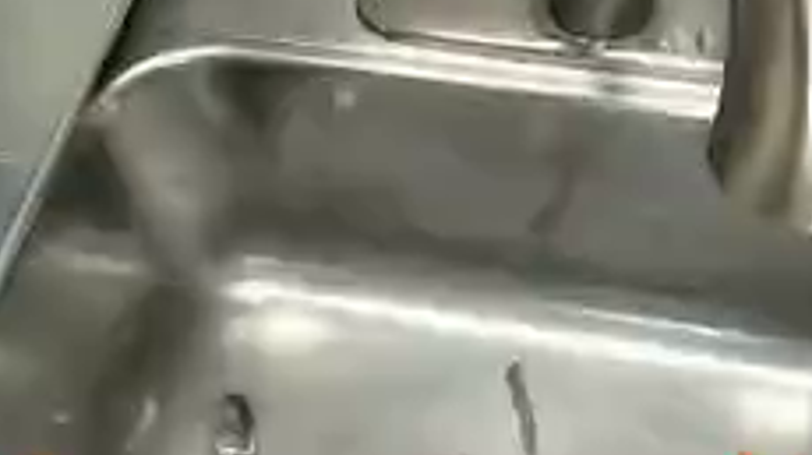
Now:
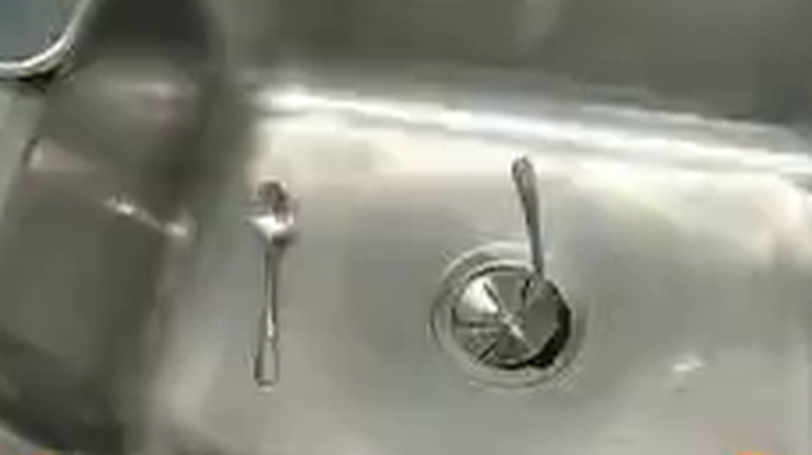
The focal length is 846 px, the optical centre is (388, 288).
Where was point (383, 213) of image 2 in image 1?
[359, 425]
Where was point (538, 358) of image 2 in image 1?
out of view
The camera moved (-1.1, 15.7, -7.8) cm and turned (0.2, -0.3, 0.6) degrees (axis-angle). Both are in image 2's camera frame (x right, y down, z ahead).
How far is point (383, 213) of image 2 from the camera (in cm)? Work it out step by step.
Same point in image 1: (359, 425)
Lens distortion: small
Corrected for the turn = (359, 425) rotated by (-0.2, 0.3, -0.6) degrees = (365, 428)
Shift in y = 428 - 213 = 215 px
Pixels from centre = 428 - 288 = 140 px
Depth = (focal length * move down - pixels from centre * move ahead) / shift = (846 * 15.7 - 140 * (-7.8)) / 215 = (13282.2 - (-1092)) / 215 = 14374.2 / 215 = 66.9 cm
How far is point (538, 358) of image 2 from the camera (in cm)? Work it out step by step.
Same point in image 1: out of view, so can't triangulate
Depth: about 60.9 cm
